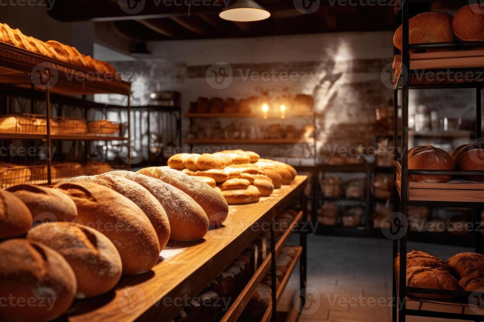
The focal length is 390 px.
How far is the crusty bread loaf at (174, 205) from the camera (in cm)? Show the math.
Opposite edges: (129, 171), (197, 240)
Physical span: about 31.3 cm
Span in pixels = sqrt((197 - 129)^2 + (240 - 171)^2) = 97 px
Depth = focal length * physical span / span in pixels = 390 * 31.3 / 97 = 125.8 cm
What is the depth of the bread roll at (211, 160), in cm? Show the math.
Opposite edges: (196, 162), (225, 162)
Physical span: about 16.3 cm
Span in pixels = 225 - 196 = 29 px
Depth = focal length * physical span / span in pixels = 390 * 16.3 / 29 = 219.2 cm
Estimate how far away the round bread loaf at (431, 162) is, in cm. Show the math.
Opposite edges: (407, 164), (454, 164)
Physical span: about 18.9 cm
Span in pixels = 454 - 407 = 47 px
Depth = focal length * physical span / span in pixels = 390 * 18.9 / 47 = 156.8 cm
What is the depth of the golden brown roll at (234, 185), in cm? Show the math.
Opposite edges: (218, 186), (250, 184)
Physical span: about 17.5 cm
Span in pixels = sqrt((250 - 218)^2 + (186 - 184)^2) = 32 px
Depth = focal length * physical span / span in pixels = 390 * 17.5 / 32 = 213.3 cm
